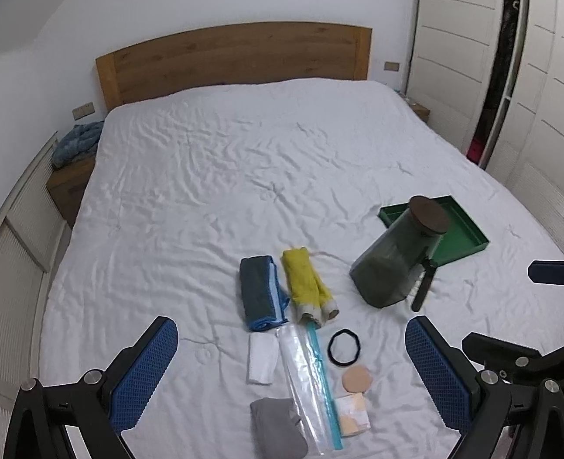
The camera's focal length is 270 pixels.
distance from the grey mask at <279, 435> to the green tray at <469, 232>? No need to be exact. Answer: approximately 29 in
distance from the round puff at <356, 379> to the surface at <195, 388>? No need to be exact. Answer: approximately 11 in
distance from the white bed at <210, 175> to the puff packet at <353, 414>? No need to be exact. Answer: approximately 31 in
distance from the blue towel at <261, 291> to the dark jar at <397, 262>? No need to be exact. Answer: approximately 10 in
